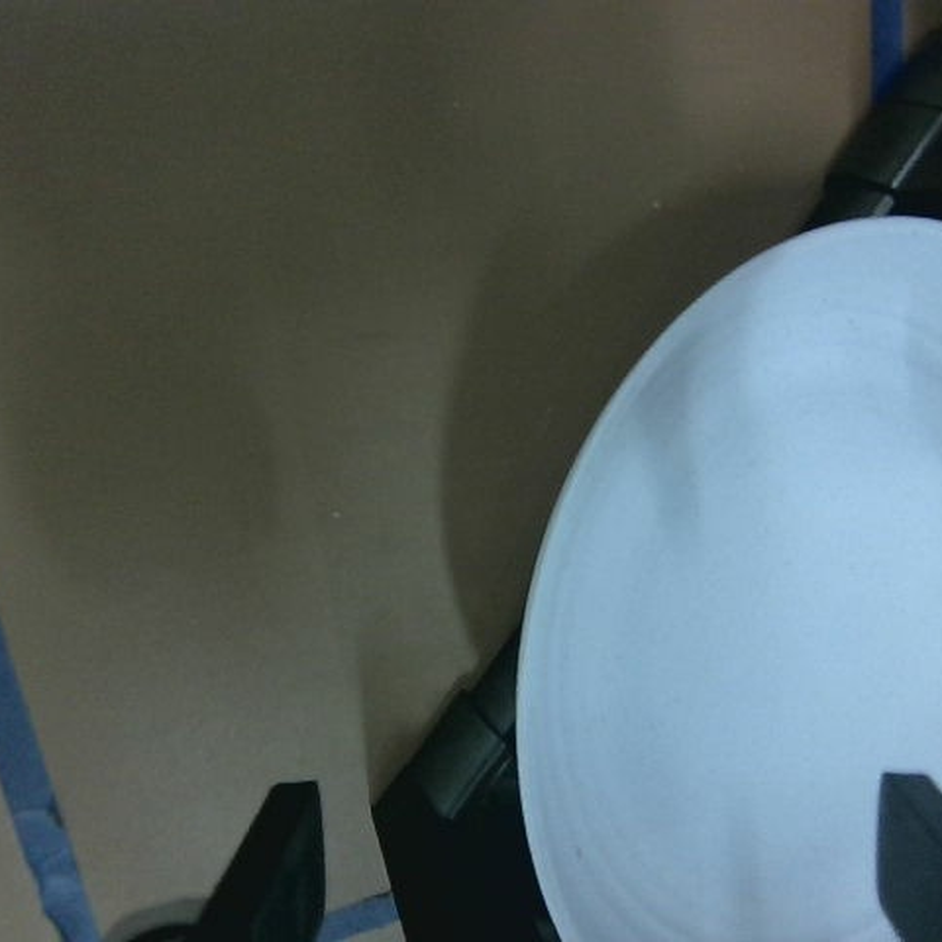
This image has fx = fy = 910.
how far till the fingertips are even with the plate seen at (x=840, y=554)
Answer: 83 millimetres
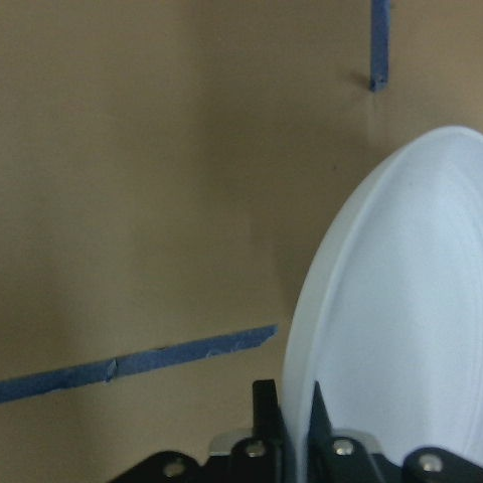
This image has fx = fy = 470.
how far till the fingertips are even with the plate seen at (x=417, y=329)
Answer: 50 millimetres
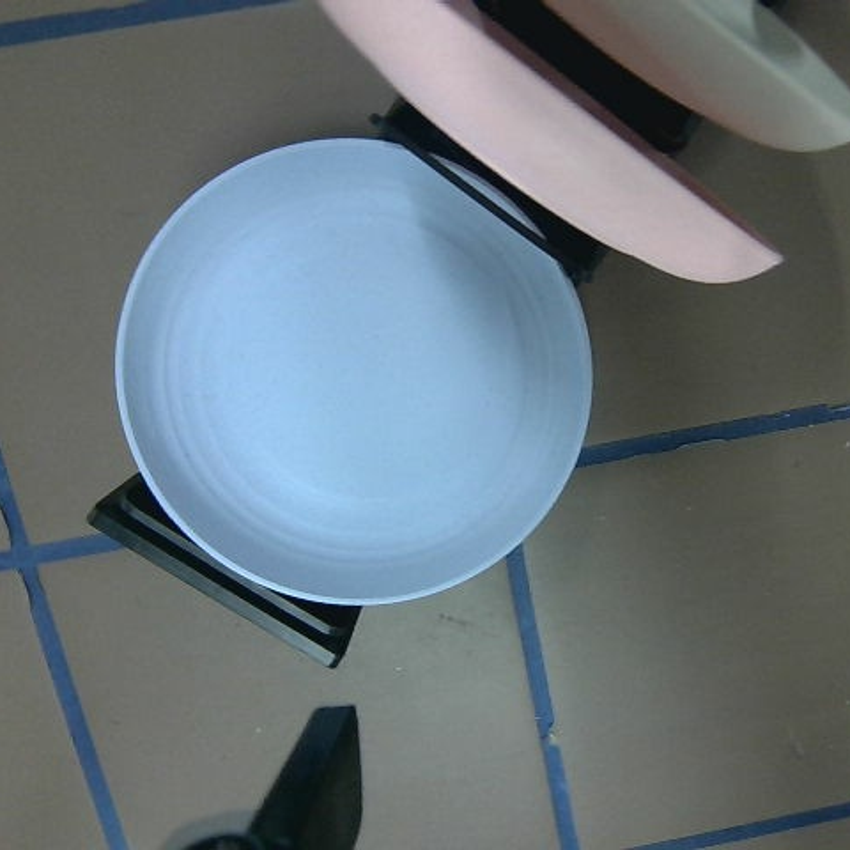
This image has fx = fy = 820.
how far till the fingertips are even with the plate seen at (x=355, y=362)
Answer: 235 millimetres
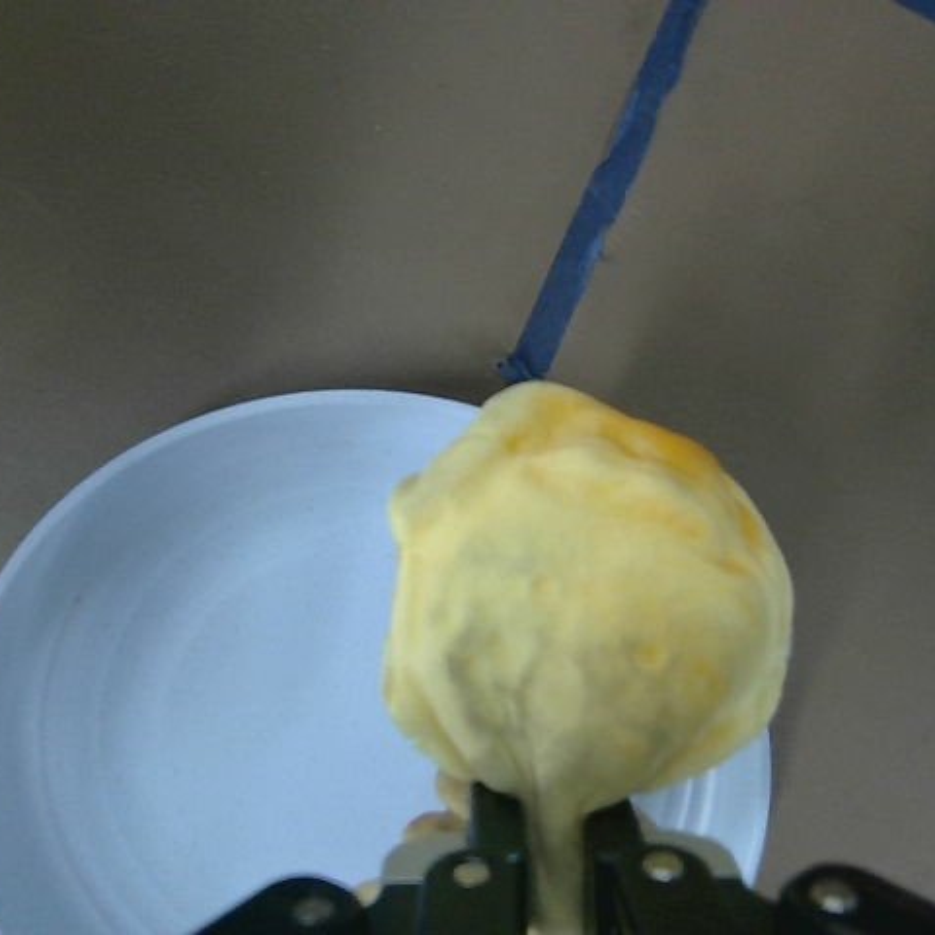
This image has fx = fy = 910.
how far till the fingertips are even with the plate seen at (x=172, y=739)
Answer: 86 millimetres
